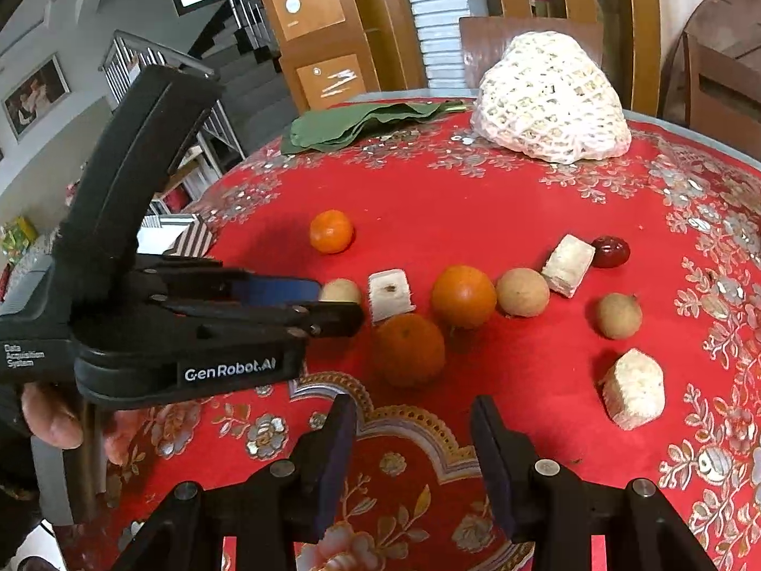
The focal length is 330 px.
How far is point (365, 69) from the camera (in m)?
0.82
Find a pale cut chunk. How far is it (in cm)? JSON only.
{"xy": [635, 378], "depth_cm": 11.9}
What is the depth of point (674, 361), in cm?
13.5
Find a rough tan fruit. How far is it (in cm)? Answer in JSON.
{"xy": [524, 293], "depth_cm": 15.7}
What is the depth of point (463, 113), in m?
0.38
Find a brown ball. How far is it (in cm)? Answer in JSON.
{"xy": [620, 315], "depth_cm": 13.9}
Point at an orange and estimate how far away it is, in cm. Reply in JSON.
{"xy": [463, 293], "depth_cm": 15.7}
